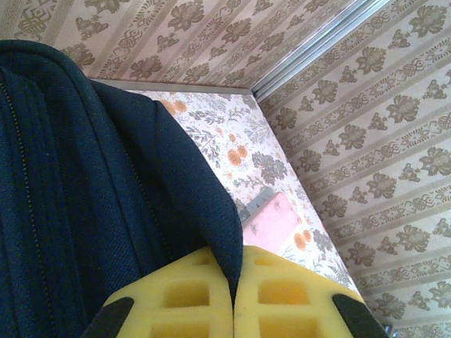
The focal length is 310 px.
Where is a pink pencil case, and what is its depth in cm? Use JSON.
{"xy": [267, 230], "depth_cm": 58.1}
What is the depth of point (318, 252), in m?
0.718
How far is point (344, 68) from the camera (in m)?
0.787
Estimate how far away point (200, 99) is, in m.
0.697
